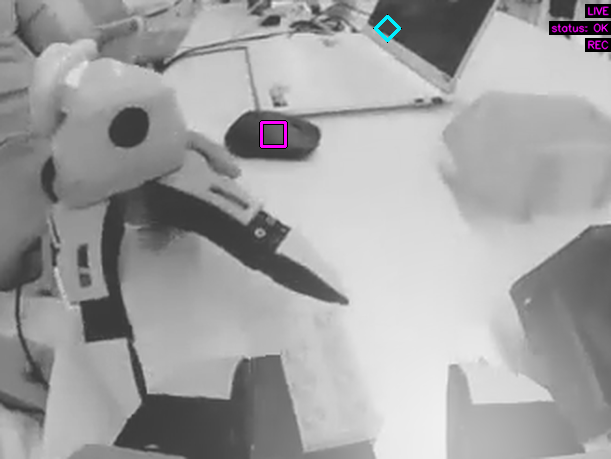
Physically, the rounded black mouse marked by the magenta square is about 9.4 centimetres in length.
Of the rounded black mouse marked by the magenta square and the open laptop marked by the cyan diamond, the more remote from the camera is the open laptop.
